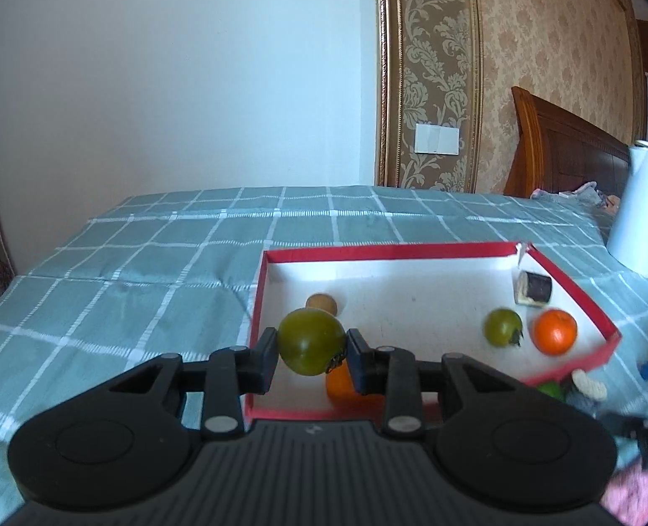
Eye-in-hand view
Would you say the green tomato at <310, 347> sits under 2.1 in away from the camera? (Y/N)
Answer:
N
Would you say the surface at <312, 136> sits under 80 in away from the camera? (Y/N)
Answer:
Y
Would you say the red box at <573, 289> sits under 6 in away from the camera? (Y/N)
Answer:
N
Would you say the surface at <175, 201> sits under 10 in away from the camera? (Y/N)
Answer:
N
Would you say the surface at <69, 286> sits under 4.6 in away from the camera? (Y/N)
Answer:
N
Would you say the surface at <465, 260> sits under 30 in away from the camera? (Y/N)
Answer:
Y
